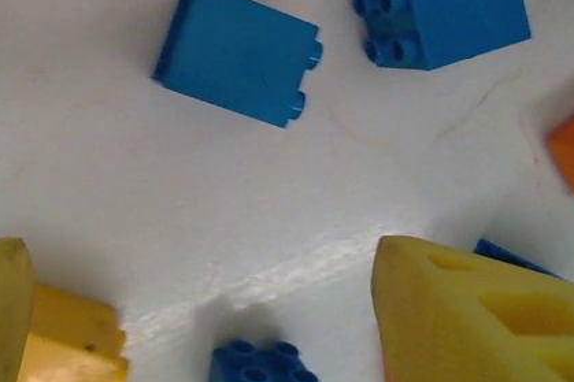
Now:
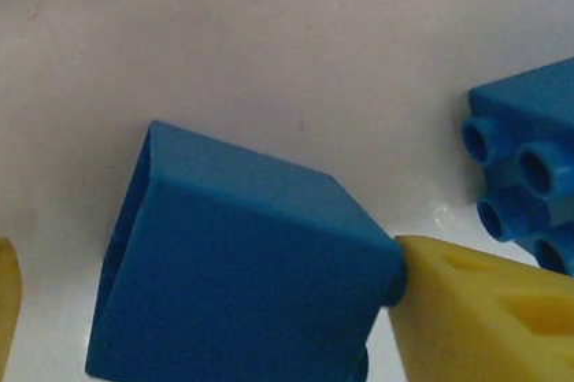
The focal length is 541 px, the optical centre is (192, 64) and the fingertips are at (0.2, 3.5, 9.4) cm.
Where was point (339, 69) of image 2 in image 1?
out of view
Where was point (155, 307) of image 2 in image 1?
[200, 59]
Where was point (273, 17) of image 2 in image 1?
out of view
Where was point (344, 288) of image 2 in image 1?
[287, 55]
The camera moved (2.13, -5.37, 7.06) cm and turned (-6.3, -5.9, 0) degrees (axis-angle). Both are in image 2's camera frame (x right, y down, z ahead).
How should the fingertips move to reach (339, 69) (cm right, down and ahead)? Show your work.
In image 1: out of view, so can't triangulate
Estimated depth ≈ 10.4 cm
Right of the camera = (x - centre x) × depth / focal length = (339 - 192) × 10.4 / 541 = 2.8 cm
Down from the camera = (y - centre y) × depth / focal length = (69 - 64) × 10.4 / 541 = 0.1 cm
Offset = (right, down, depth) - fingertips = (2.8, 0.1, 10.4) - (0.2, 3.5, 9.4) = (2.6, -3.4, 1.0) cm
Between the fingers? no
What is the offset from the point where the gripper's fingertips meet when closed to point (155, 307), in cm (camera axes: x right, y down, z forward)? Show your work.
In image 1: (200, 59)
Lens distortion: small
Without the rotation = (200, 59) rotated by (6.3, 5.9, 0) degrees = (256, -1)
Parallax in y = -1 - 307 = -308 px
Pixels from centre = -1 - 64 = -65 px
Depth = (focal length × move down - pixels from centre × move ahead) / parallax = (541 × (-5.37) - (-65) × 7.06) / (-308) = (-2905.17 - (-458.9)) / (-308) = -2446.27 / (-308) = 7.9 cm
Right of the camera = (x - centre x) × depth / focal length = (155 - 192) × 7.9 / 541 = -0.5 cm
Down from the camera = (y - centre y) × depth / focal length = (307 - 64) × 7.9 / 541 = 3.5 cm
Offset = (right, down, depth) - fingertips = (-0.5, 3.5, 7.9) - (0.2, 3.5, 9.4) = (-0.7, 0.0, -1.5) cm
Between the fingers? yes
